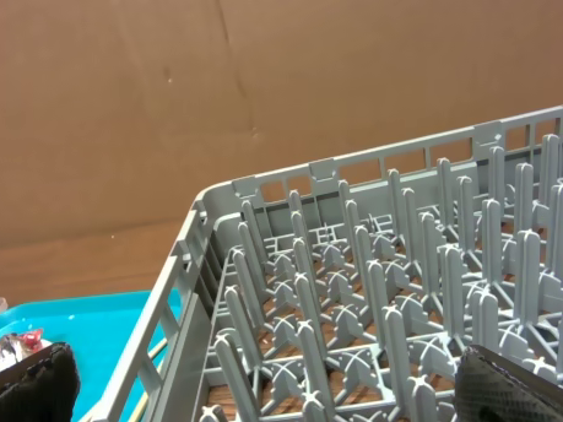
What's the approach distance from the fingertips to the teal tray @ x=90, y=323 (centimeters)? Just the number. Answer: 29.4
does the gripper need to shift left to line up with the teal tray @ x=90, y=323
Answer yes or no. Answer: yes
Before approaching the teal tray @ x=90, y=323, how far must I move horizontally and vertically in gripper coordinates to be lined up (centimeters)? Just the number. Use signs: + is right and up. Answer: (-20.5, -22.9)
